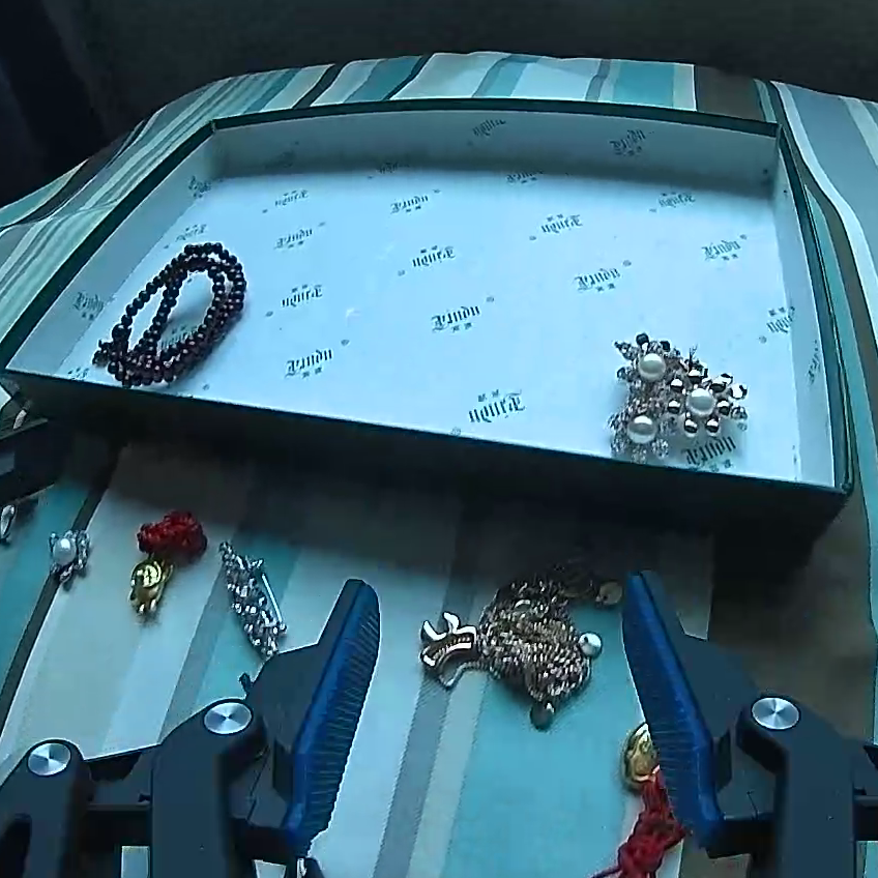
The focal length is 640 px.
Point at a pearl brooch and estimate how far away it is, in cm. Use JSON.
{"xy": [676, 397], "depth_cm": 19.6}
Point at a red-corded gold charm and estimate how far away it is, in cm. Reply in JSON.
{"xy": [640, 831], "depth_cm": 12.8}
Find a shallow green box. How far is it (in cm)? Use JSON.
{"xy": [391, 459], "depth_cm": 18.3}
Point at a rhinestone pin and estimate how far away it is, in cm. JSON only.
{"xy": [252, 598], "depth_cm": 17.5}
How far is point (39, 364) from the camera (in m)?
0.244
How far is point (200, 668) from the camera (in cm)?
16.9
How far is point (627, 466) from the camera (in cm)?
15.7
